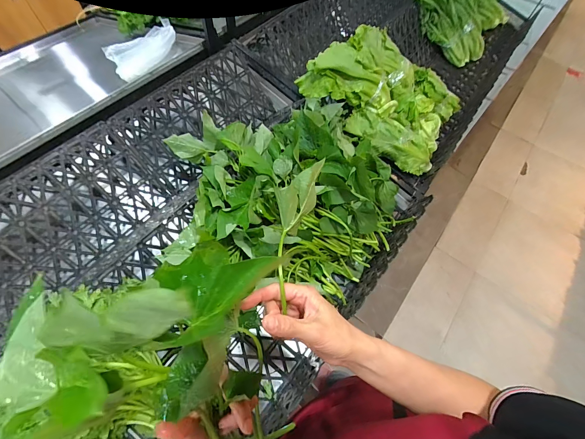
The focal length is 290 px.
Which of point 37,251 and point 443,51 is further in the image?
point 443,51

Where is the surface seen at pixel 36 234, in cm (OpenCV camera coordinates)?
(-46.5, 2.8, 52.5)

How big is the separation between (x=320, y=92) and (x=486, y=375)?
5.041ft

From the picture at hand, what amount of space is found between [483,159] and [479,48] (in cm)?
115.8

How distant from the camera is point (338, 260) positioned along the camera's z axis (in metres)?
0.657

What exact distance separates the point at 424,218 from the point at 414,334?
0.705 metres

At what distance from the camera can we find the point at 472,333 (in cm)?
146.1

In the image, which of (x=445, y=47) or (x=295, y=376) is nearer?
(x=295, y=376)

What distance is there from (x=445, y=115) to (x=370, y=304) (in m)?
0.921

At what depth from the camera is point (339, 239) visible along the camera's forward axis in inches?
24.02

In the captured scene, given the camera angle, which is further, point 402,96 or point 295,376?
point 402,96

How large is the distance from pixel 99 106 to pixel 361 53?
2.174 ft

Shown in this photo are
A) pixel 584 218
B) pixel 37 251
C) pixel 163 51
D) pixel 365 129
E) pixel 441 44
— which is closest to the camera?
pixel 37 251

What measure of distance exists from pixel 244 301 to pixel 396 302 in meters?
1.352

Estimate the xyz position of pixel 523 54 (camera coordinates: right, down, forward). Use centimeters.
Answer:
(121.5, -86.7, 152.3)

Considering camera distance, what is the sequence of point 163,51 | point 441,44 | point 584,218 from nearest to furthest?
point 163,51
point 441,44
point 584,218

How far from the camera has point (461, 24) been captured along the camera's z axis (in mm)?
1081

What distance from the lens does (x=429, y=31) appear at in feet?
3.500

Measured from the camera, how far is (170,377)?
22.3 centimetres

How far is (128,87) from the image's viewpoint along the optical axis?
0.747m

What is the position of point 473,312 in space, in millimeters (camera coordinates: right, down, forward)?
(926, 472, 1476)

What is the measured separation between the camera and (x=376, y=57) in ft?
2.561

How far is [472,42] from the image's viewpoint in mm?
1119
